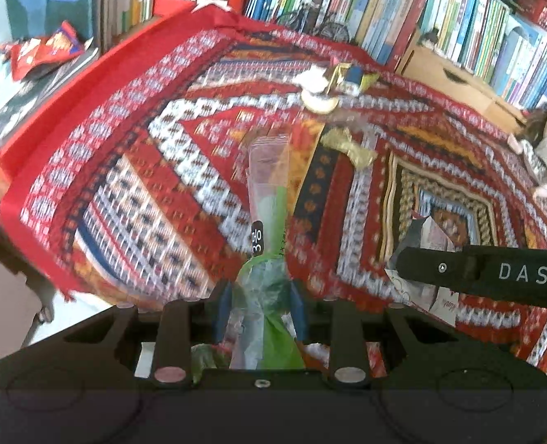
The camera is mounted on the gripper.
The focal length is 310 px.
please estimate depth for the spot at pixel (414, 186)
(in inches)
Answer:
about 15.7 in
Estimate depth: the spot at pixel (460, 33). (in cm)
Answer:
about 51.8 cm
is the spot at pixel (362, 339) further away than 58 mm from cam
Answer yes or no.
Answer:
yes
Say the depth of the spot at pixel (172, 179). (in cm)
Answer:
about 31.3 cm
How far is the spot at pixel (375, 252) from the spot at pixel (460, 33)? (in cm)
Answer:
about 60.9 cm
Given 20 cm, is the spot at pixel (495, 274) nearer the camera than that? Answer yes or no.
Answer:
yes
